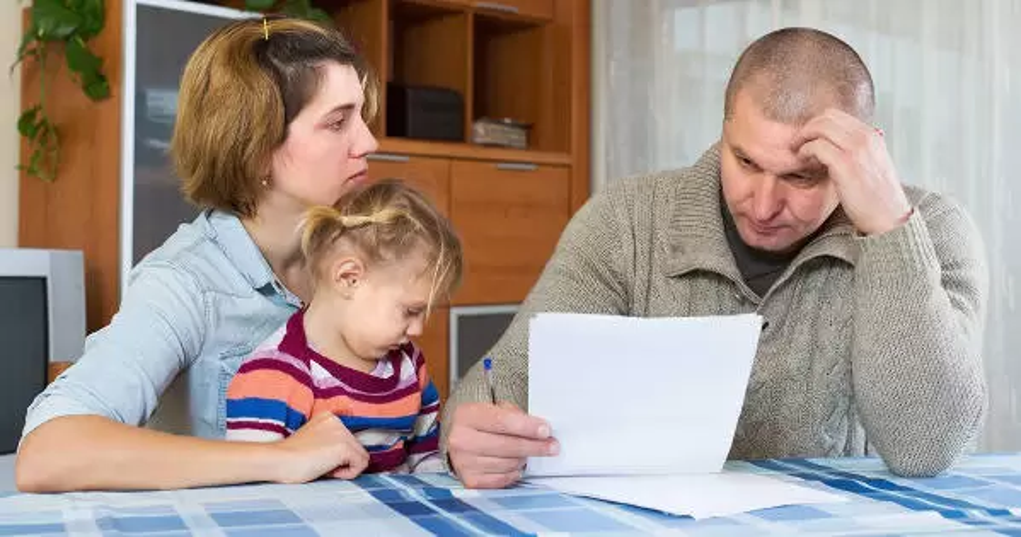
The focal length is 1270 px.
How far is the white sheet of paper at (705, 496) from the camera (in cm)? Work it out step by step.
Endpoints: (529, 480), (843, 498)
Actual size ≈ 32.4 cm
Apparent size = √((843 − 529)² + (498 − 480)²) = 315 px
Depth = focal length × actual size ÷ apparent size = 1270 × 32.4 ÷ 315 = 130.6 cm
